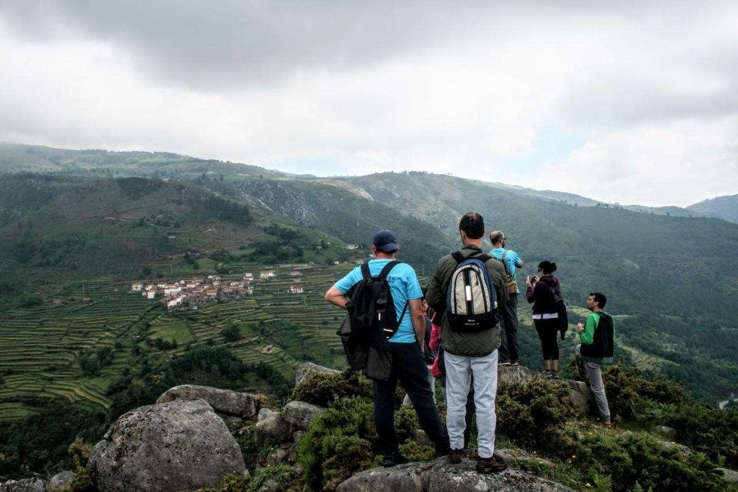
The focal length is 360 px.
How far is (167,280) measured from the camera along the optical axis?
3095 inches

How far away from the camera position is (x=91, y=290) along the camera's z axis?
71.6m

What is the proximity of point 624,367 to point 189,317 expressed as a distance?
203ft

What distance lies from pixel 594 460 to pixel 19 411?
51346 millimetres

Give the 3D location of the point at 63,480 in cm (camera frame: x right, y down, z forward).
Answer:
(-578, 442, 679)

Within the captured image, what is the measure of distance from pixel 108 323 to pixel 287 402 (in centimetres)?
6403

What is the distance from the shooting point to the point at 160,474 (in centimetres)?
484

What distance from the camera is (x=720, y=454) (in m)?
4.97

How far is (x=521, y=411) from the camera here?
16.1 feet

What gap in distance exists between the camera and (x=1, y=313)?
6012 centimetres

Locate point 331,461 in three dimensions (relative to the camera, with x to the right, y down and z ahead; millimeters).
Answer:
(-412, 2347, 3922)

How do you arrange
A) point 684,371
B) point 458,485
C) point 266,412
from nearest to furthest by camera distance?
1. point 458,485
2. point 266,412
3. point 684,371

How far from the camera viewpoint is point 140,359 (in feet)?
145

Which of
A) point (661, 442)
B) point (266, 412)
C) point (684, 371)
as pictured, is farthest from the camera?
point (684, 371)

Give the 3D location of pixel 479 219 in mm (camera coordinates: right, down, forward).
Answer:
(1114, -268, 3627)

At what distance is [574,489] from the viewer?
3234 mm

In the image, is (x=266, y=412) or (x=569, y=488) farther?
(x=266, y=412)

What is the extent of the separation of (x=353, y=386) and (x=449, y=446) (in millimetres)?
2874

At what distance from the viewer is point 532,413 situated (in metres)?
4.96

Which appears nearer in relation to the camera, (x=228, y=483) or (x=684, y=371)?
(x=228, y=483)

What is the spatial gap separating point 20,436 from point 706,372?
99.8 metres

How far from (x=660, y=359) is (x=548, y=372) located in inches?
3454

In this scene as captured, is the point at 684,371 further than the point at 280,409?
Yes
